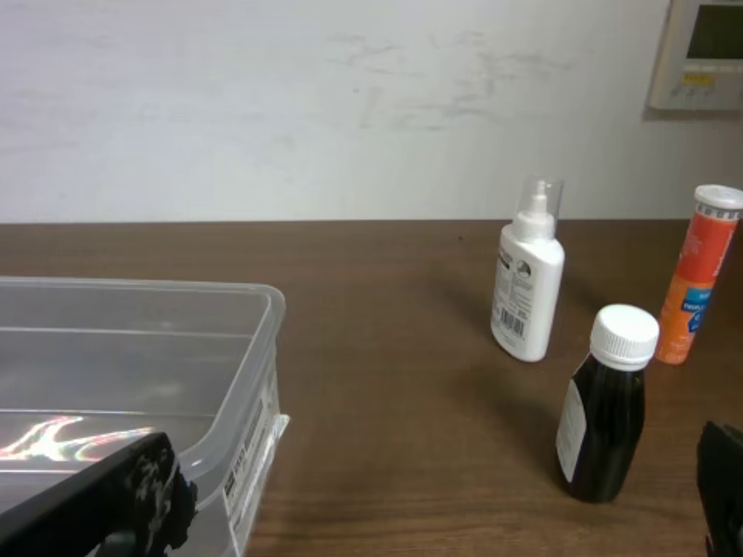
Is the container at (78,364) or the white cap at (626,325) located farther from the gripper's fingertips? Answer: the container
If you use the dark bottle as a reference, is the container at (78,364) on the left or the right in the photo? Answer: left
In the displayed image, does the dark bottle lie down or up relative to the white cap at (626,325)? Answer: down
